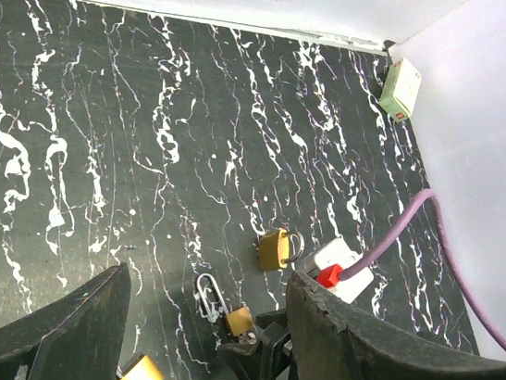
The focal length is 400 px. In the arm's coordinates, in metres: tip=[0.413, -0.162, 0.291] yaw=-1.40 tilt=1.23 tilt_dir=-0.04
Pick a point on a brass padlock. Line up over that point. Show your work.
Brass padlock: pixel (274, 243)
Where the gripper would land: (56, 317)
Error right in the image ≈ 0.236 m
Error up in the image ≈ 0.095 m
Image right, in the arm's axes = (cos(yaw), sin(yaw)) = (cos(-1.40), sin(-1.40)) = (0.170, -0.985)
Image up, in the arm's axes = (-sin(yaw), cos(yaw)) = (0.985, 0.170)
Move = error right × image right + error up × image up = 0.236 × (0.170, -0.985) + 0.095 × (0.985, 0.170) = (0.134, -0.216) m
Goal = tip + move = (0.413, -0.162) + (0.134, -0.216) = (0.547, -0.378) m
Length of the move = √(0.134² + (-0.216)²) = 0.254 m
Lined up before moving (within 0.02 m)? 0.254 ≥ 0.02, so no
